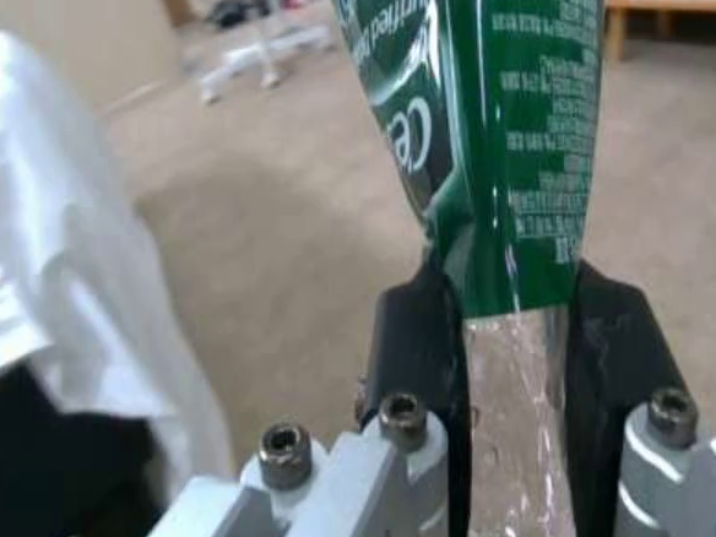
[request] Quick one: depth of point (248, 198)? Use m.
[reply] About 1.863m
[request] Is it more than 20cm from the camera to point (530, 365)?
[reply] Nope
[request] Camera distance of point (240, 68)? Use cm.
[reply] About 313.5cm
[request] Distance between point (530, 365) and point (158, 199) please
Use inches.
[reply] About 84.8in
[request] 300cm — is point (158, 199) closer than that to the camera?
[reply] Yep
